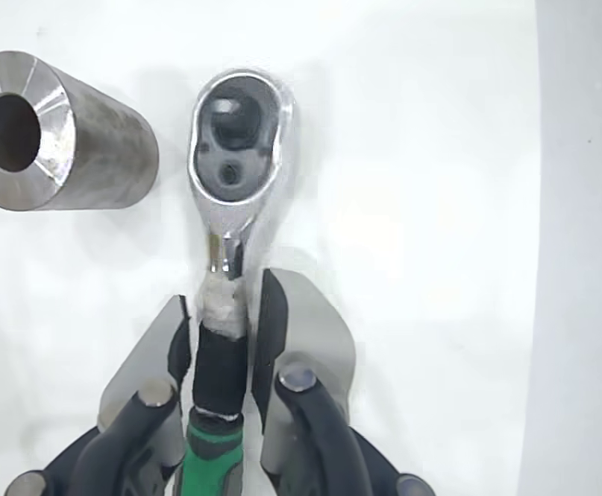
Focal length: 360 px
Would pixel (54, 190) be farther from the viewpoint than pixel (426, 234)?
no
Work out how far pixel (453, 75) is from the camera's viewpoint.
4.8 inches
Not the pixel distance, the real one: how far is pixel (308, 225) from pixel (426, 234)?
1.5 inches
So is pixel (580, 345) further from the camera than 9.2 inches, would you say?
no
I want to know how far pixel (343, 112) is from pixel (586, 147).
3.1 inches
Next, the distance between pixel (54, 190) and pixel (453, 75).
4.7 inches
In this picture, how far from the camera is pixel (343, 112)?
4.8 inches
